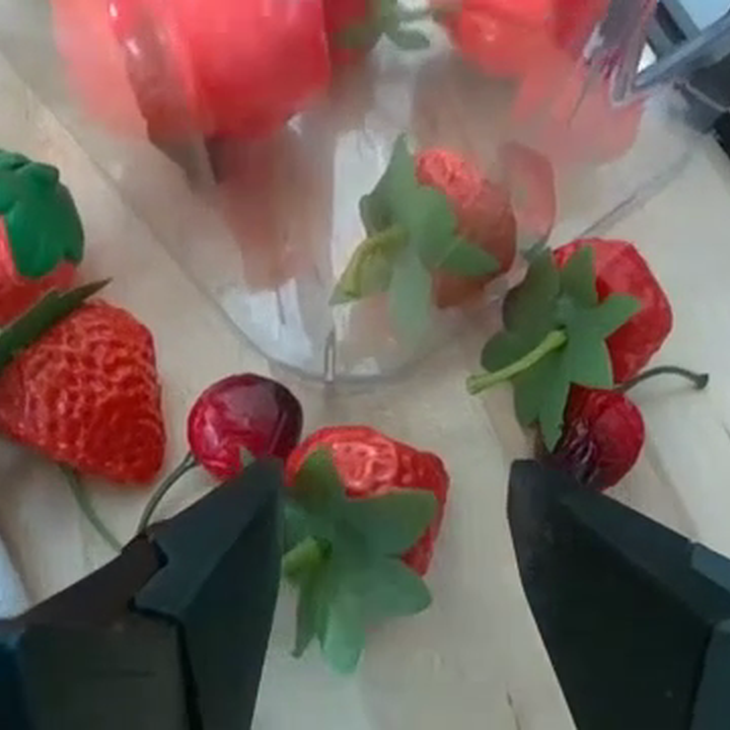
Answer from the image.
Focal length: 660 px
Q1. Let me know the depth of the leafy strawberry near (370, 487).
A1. 11.1 cm

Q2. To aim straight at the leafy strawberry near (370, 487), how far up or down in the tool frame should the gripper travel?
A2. down 0.1 cm

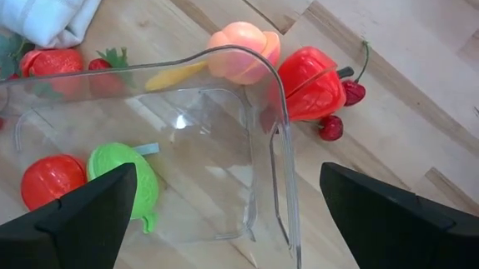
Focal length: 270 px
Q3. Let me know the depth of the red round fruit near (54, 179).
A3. 22.0 cm

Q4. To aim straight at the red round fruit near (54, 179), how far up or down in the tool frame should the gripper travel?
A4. down 6.1 cm

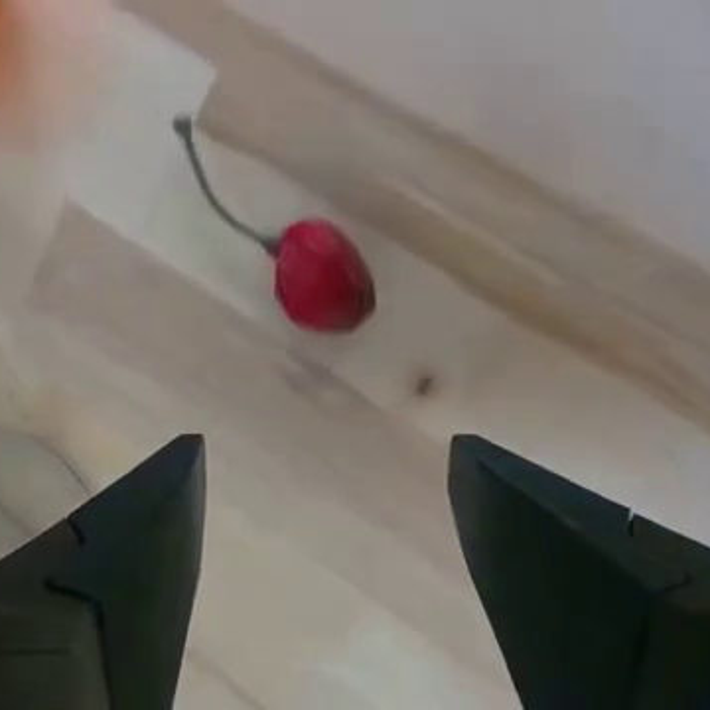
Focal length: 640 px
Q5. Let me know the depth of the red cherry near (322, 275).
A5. 12.7 cm

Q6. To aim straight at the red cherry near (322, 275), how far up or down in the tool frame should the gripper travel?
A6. up 2.5 cm

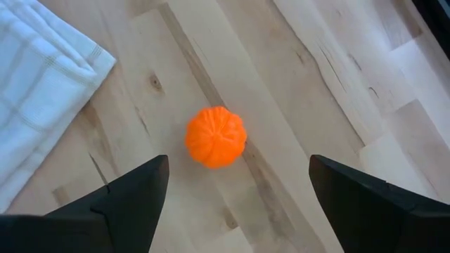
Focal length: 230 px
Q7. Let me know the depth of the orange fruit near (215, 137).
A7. 17.9 cm

